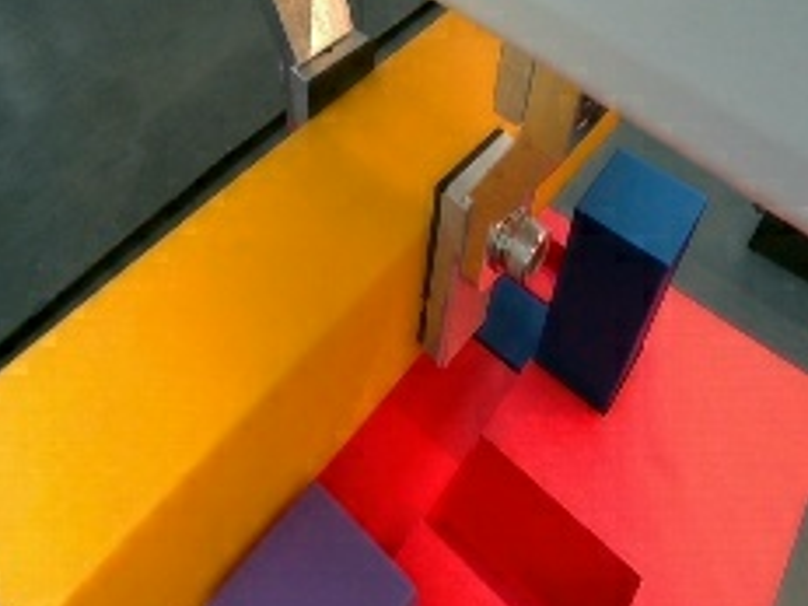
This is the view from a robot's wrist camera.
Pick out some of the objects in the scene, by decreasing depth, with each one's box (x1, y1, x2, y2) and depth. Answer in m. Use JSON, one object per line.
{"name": "blue block", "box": [479, 277, 546, 371], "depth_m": 0.234}
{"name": "blue block", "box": [539, 151, 707, 413], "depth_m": 0.164}

